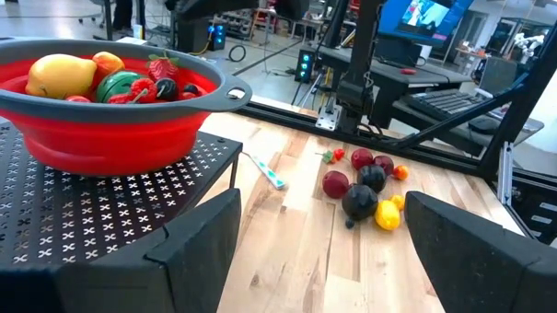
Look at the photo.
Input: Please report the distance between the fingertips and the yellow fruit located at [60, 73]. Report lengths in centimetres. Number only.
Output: 28.3
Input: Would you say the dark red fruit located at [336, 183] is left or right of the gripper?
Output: right
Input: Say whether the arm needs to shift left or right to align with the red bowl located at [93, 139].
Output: left
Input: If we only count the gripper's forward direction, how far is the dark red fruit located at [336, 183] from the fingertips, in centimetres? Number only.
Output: 37.8
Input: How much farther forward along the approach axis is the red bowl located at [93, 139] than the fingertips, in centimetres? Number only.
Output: 9.4
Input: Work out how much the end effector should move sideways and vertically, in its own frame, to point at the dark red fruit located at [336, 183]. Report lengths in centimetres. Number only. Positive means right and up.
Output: (5.7, -18.0)
